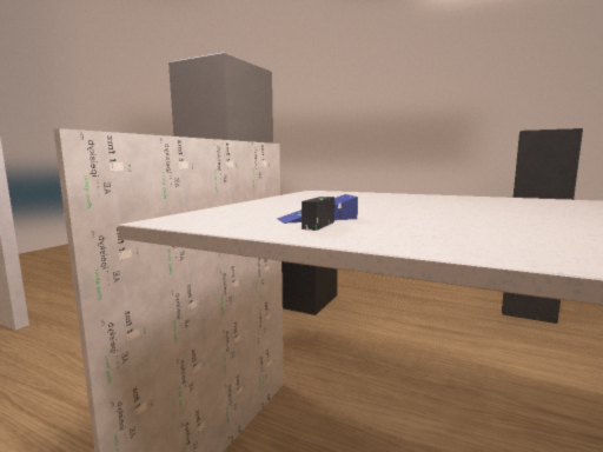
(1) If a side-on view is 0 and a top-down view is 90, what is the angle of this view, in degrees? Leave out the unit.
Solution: 10
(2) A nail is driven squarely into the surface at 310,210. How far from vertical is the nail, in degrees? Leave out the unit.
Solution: 90
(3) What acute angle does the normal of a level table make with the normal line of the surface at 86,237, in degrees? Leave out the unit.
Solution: 90
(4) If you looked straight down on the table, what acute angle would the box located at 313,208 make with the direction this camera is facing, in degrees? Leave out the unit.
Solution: 25
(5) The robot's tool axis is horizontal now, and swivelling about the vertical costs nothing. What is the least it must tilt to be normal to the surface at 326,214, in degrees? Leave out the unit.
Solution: 0
